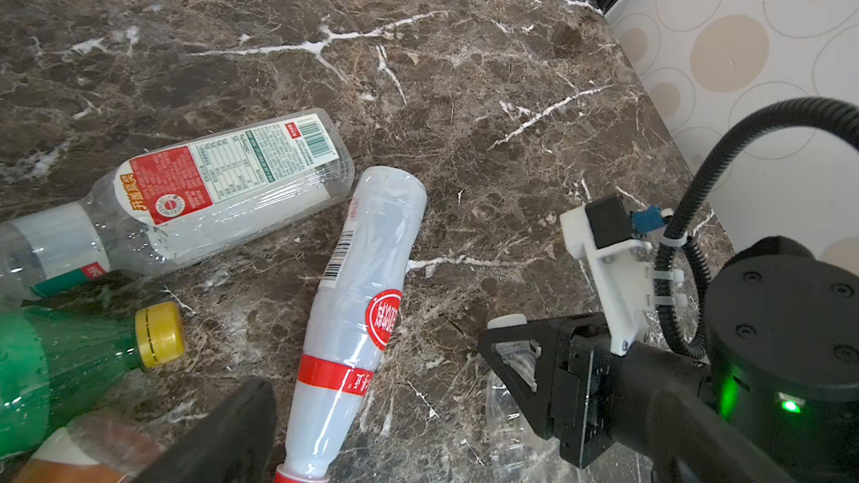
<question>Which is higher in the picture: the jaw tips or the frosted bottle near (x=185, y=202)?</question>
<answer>In the picture, the frosted bottle near (x=185, y=202) appears higher than the jaw tips.</answer>
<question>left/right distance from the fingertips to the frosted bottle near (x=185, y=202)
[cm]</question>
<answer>It's 15.4 cm left.</answer>
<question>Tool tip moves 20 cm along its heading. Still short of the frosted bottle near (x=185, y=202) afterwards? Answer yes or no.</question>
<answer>no</answer>
